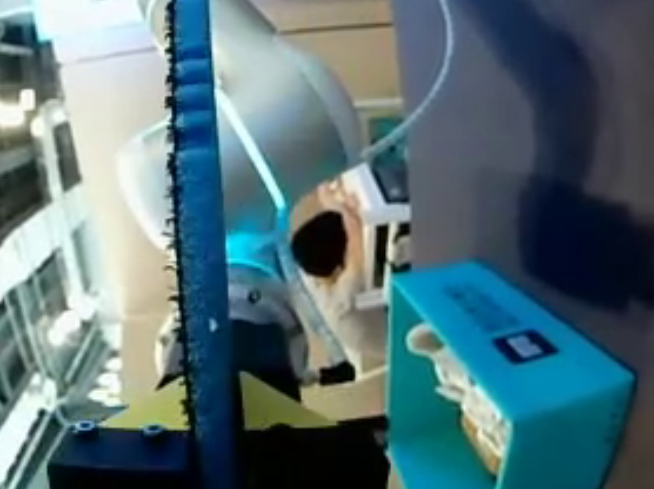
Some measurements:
<question>How much further away from here is the spot at (52, 135) than the spot at (128, 259)? Use mm.</question>
<answer>3860</answer>
<question>What is the Euclidean distance between the spot at (570, 459) and the spot at (52, 135)? Use mm.</question>
<answer>7564</answer>
<question>Range to the spot at (643, 111)? Use mm.</question>
<answer>344</answer>
